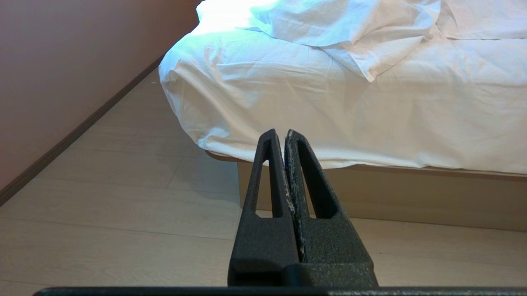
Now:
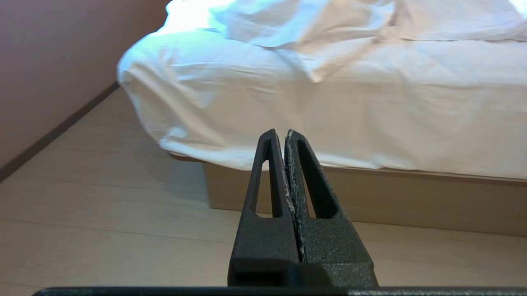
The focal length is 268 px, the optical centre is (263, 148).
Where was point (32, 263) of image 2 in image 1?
[69, 264]
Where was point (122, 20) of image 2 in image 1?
[137, 20]
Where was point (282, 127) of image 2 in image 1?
[328, 126]
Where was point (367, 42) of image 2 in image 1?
[417, 41]
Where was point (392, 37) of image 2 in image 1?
[437, 36]
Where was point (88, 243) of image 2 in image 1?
[122, 244]
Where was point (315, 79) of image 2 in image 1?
[368, 79]
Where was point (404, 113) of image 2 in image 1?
[453, 112]
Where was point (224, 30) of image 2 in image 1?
[269, 30]
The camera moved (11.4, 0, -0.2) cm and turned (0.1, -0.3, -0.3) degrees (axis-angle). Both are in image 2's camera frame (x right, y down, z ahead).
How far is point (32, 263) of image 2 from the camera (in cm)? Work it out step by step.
In image 1: (69, 264)
Lens distortion: small
Without the rotation = (69, 264) rotated by (-0.1, 0.3, 0.3) degrees = (70, 263)
Disparity in x = 70 - 32 = 38 px
Pixels from centre = 70 - 263 = -193 px
Depth = (focal length * move right - pixels from centre * move ahead) / disparity = (268 * 11.4 - (-193) * (-0.2)) / 38 = (3055.2 - 38.6) / 38 = 3016.6 / 38 = 79.4 cm
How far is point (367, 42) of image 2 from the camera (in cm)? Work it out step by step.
In image 1: (417, 41)
Lens distortion: small
Without the rotation = (417, 41) rotated by (-0.1, 0.3, 0.3) degrees = (419, 42)
Disparity in x = 419 - 367 = 52 px
Pixels from centre = 419 - 263 = 156 px
Depth = (focal length * move right - pixels from centre * move ahead) / disparity = (268 * 11.4 - 156 * (-0.2)) / 52 = (3055.2 - (-31.2)) / 52 = 3086.4 / 52 = 59.4 cm
